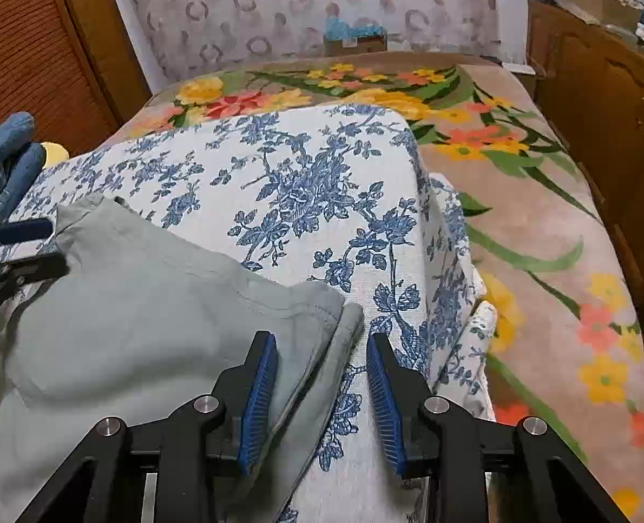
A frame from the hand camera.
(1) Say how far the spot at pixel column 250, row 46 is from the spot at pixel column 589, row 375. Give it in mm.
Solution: Around 2098 mm, point to point.
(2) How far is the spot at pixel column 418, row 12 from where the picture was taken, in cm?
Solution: It's about 138.2 cm away.
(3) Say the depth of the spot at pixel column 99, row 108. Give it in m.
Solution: I'd say 1.017 m.
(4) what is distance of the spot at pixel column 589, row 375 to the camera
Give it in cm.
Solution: Roughly 29.9 cm.
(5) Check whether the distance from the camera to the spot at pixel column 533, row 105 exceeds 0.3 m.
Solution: yes
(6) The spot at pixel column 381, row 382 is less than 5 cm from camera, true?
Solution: no
